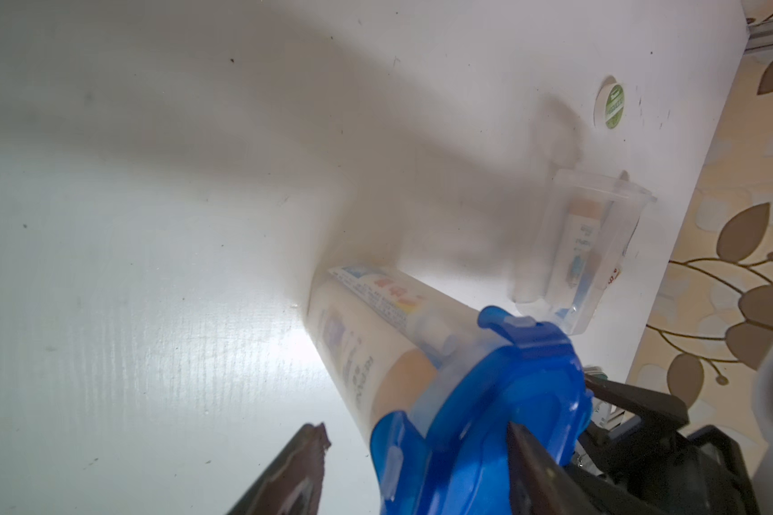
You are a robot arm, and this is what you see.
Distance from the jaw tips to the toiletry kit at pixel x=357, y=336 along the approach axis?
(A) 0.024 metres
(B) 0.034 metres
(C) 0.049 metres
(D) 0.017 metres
(C)
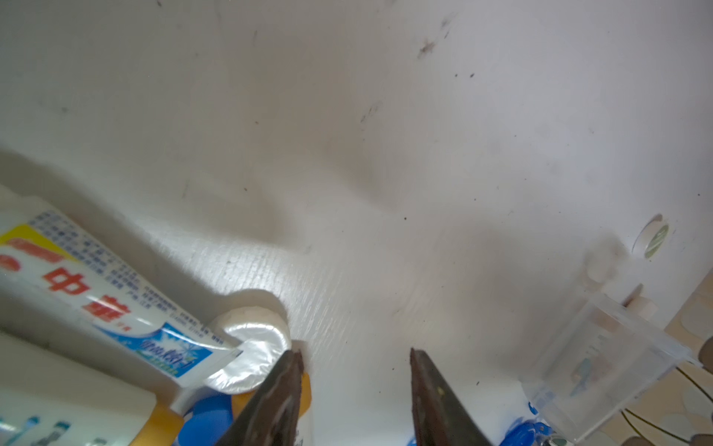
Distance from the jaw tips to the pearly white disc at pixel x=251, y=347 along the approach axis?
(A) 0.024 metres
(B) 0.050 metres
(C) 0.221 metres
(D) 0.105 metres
(A)
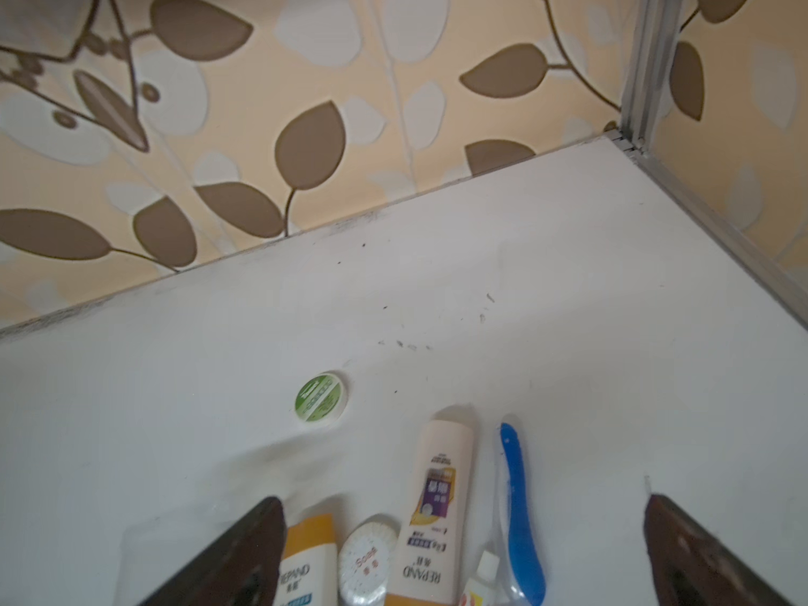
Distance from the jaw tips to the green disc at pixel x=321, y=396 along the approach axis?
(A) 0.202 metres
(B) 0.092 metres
(A)
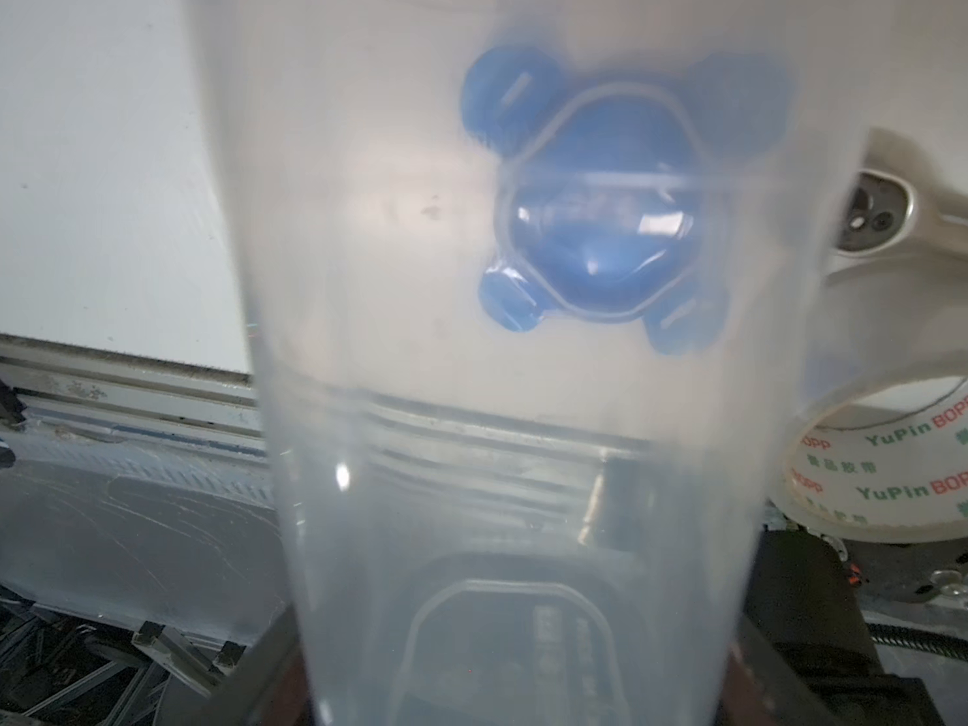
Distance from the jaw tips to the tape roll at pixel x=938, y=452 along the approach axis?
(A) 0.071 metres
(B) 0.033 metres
(A)
